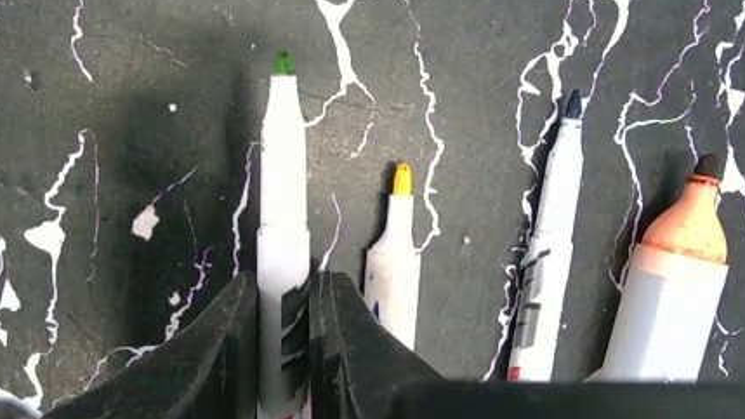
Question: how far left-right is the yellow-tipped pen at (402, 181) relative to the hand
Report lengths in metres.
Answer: Roughly 0.026 m to the right.

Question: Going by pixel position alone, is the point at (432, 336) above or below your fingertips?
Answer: The point at (432, 336) appears below the fingertips in the picture.

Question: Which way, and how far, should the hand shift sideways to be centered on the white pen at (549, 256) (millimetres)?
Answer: Should be 62 mm to the right.

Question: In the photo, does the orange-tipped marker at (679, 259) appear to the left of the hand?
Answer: Nope.

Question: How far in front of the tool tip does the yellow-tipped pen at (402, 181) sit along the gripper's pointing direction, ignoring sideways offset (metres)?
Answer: 0.022 m in the pointing direction.

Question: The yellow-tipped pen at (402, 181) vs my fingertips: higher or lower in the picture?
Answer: In the picture, the yellow-tipped pen at (402, 181) appears higher than the fingertips.

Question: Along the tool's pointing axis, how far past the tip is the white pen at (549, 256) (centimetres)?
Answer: 1.1 cm in the pointing direction.

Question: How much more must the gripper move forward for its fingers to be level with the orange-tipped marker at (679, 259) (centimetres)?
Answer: Estimated 1.1 cm.

